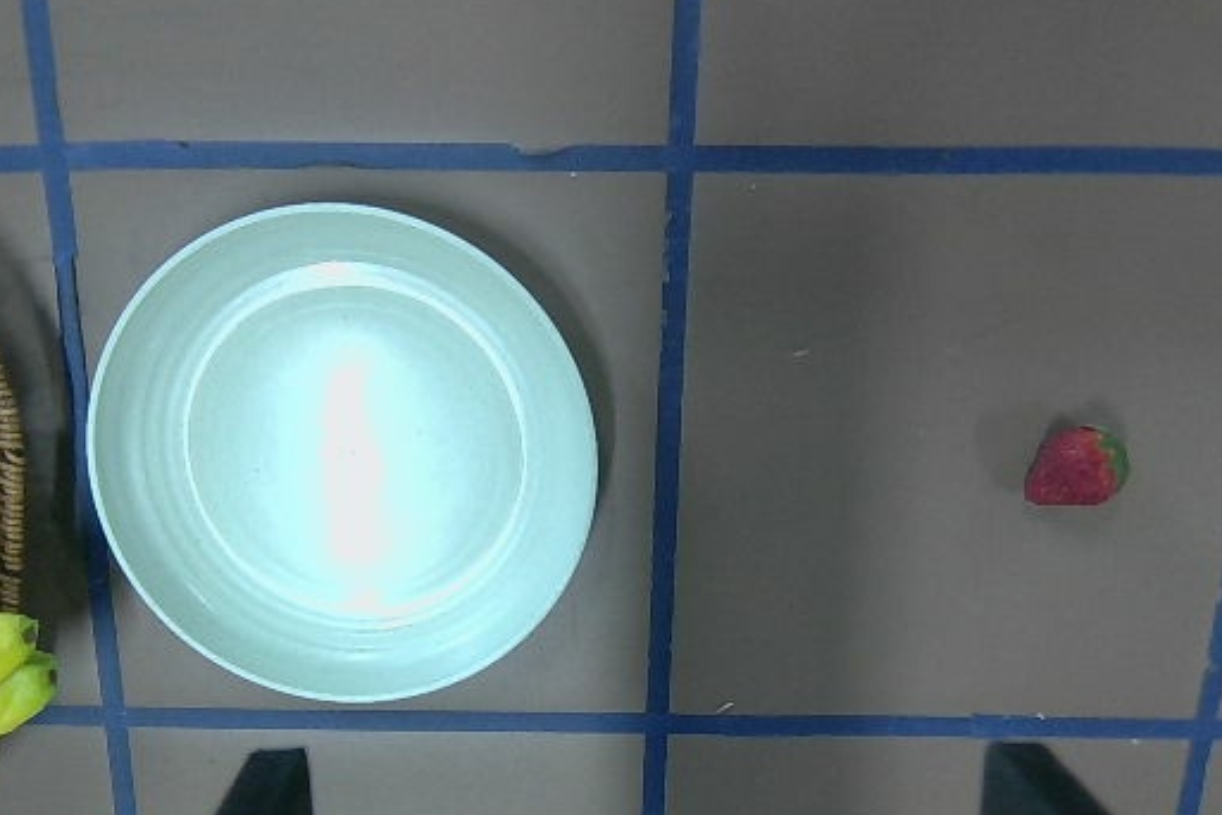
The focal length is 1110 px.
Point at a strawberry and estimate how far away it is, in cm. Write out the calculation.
Location: (1082, 463)
Opposite edges: (1076, 427), (1076, 504)
Span in the image = 504 − 427 = 77 px
Actual span ≈ 3.0 cm
Distance = focal length × actual span / span in the image = 1110 × 3.0 / 77 = 43.2 cm
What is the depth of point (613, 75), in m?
0.414
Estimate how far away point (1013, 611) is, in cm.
47.2
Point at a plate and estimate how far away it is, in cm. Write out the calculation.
Location: (341, 446)
Opposite edges: (88, 416), (593, 488)
Span in the image = √((593 − 88)² + (488 − 416)²) = 510 px
Actual span ≈ 19.7 cm
Distance = focal length × actual span / span in the image = 1110 × 19.7 / 510 = 42.9 cm
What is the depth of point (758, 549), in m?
0.466
